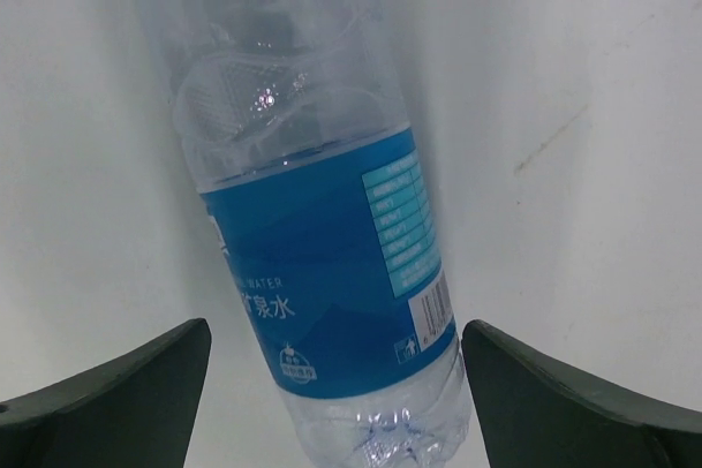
right of the claw: the blue-capped bottle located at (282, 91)? -> no
In gripper-forward terms, how far away is the blue-capped bottle from the tips? (in metres) -> approximately 0.021m
